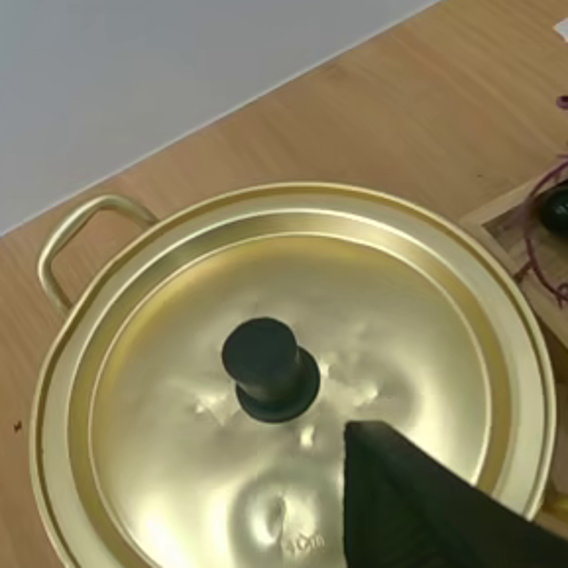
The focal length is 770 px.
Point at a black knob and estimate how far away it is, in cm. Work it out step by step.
Pixel: (268, 364)
Opposite edges: (246, 321), (294, 418)
Apparent size = sqrt((294 - 246)^2 + (418 - 321)^2) = 108 px
Real size ≈ 3.4 cm
Distance from the camera = focal length * real size / apparent size = 770 * 3.4 / 108 = 24.2 cm
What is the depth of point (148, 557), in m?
0.236
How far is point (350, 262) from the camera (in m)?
0.277
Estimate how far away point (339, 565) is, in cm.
21.8
